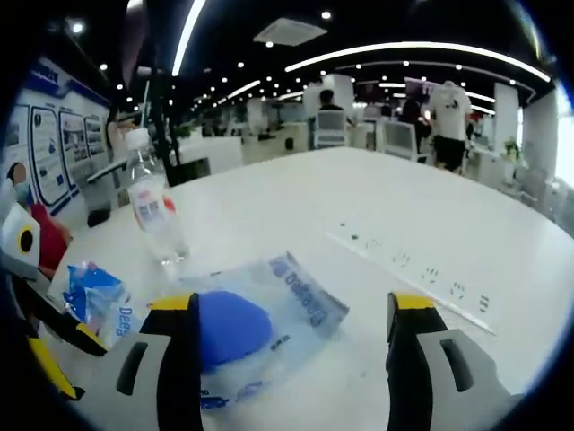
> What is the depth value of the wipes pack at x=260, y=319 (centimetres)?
About 13.6 centimetres
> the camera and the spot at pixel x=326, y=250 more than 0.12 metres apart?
Yes
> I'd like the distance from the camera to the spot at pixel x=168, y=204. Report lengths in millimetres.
About 192 millimetres
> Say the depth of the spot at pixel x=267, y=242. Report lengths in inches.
About 9.8 inches
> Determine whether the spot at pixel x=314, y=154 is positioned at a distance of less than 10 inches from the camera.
No
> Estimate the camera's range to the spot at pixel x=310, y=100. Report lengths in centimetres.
About 300.2 centimetres
